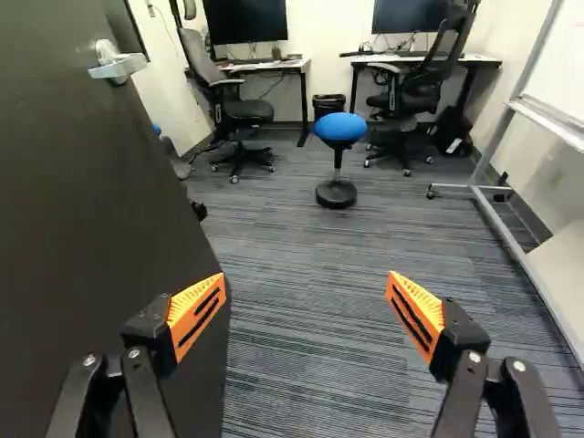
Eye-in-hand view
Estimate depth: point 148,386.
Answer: 90 mm.
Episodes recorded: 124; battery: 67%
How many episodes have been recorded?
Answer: 124 episodes
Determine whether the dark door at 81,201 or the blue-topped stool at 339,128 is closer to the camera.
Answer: The dark door.
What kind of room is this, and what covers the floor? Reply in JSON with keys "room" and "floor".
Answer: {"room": "office", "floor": "striped grey carpet"}
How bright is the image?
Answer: It is brightly lit, with the white walls looking very bright.
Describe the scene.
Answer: Two orange-tipped gripper fingers reach into view from the bottom, with nothing between them. Beyond them is a room with two desks, monitors, dark swivel chairs and a stool with a blue seat. A dark door is on the left and a white board on a metal frame is on the right.
